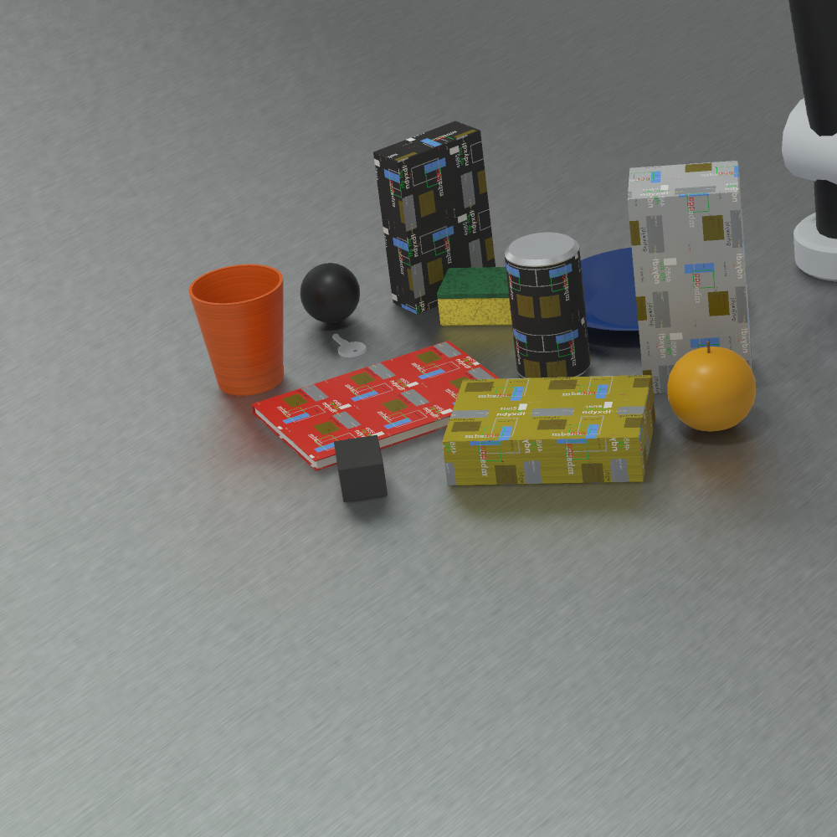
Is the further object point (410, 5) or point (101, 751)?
point (410, 5)

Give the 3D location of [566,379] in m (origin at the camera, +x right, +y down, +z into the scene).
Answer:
(0.126, -0.033, 2.412)

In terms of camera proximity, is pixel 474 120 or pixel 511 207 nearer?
pixel 511 207

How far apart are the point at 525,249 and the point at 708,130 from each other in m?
0.589

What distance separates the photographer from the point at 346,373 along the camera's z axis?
2.547 m

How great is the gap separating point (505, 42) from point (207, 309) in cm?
91.9

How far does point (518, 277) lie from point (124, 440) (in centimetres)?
37.9

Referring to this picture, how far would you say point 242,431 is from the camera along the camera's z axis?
8.170ft

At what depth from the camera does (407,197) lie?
261.3 centimetres

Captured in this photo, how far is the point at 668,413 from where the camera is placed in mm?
2428

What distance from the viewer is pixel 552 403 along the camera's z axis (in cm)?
237.6

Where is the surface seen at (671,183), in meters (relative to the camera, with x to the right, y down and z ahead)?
(0.215, -0.200, 2.397)

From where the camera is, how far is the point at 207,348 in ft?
8.372

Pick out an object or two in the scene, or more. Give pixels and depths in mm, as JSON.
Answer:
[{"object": "box", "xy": [688, 263], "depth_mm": 2401}, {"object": "sponge", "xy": [474, 297], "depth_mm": 2613}]

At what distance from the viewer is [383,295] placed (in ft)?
8.898

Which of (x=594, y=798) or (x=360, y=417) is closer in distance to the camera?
(x=594, y=798)

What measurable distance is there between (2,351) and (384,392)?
420 millimetres

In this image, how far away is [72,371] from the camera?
8.667ft
